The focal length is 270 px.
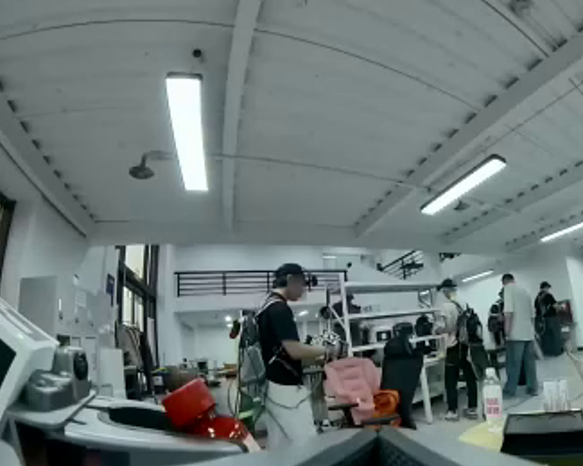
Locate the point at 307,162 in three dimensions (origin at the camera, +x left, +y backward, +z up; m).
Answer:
(-0.144, -2.830, 0.714)

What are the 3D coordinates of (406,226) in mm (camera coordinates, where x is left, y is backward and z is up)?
(-1840, -4214, 157)

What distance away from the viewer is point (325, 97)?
209.2cm

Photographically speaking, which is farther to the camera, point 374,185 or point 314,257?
point 314,257

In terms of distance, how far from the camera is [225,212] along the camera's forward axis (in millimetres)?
3346

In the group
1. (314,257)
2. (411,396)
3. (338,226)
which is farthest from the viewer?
(314,257)

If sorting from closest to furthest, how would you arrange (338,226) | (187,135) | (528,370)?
1. (187,135)
2. (528,370)
3. (338,226)

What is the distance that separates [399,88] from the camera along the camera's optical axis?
1.932 m

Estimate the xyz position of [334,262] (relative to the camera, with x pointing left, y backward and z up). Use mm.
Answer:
(-946, -6114, -652)

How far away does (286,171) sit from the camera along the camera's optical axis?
297.6cm

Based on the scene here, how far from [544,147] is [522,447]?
318.9 centimetres

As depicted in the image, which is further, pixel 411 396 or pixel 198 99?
pixel 198 99

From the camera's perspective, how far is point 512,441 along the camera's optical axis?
1.315 ft

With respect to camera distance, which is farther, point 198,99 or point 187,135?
point 187,135

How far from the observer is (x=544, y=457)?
0.284 meters

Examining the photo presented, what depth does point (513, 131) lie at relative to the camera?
2.065m

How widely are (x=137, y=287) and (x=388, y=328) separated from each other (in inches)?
227.52

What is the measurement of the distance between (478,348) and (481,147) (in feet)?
7.106

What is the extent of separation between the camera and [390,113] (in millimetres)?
2168

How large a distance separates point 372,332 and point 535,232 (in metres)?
3.934

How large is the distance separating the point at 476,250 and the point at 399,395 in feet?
12.950

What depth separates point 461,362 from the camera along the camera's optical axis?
7.451 feet

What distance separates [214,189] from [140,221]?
1.240 meters
